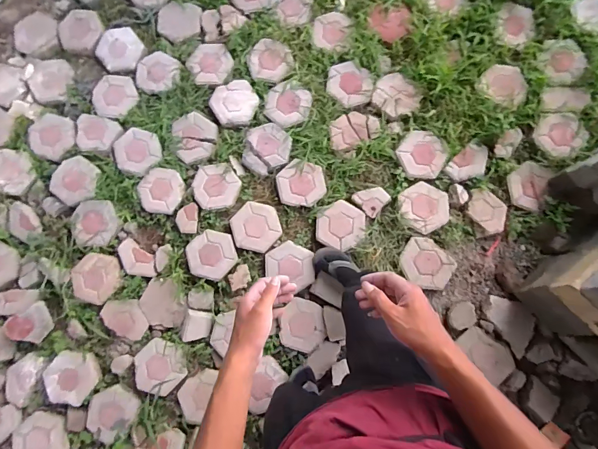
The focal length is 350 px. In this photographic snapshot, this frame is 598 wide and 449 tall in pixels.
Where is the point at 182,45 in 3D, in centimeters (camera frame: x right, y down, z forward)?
(-53.7, -81.8, 156.5)

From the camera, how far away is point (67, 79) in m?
1.56

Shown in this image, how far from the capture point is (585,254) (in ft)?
4.12

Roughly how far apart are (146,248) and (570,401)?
1828 mm

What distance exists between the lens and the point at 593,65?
4.835 ft

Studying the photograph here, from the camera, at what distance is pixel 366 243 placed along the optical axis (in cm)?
144.0

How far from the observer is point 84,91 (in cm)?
154.8

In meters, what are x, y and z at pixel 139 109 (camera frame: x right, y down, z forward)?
(-0.721, -0.514, 1.525)

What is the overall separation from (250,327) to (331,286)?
0.94 metres

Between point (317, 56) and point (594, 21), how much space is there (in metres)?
1.16

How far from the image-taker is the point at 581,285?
1.11 m

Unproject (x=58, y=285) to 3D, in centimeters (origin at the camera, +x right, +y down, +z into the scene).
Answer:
(-98.8, 24.9, 136.5)

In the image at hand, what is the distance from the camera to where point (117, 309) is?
1.40 m

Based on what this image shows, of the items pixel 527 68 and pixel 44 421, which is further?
pixel 527 68

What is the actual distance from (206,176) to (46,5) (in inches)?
47.60

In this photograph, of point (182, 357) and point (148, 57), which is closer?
point (182, 357)

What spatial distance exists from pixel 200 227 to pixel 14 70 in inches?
46.37

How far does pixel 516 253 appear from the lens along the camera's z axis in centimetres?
148.9

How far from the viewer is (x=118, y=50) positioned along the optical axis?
1.56m

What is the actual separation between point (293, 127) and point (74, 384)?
4.532 feet
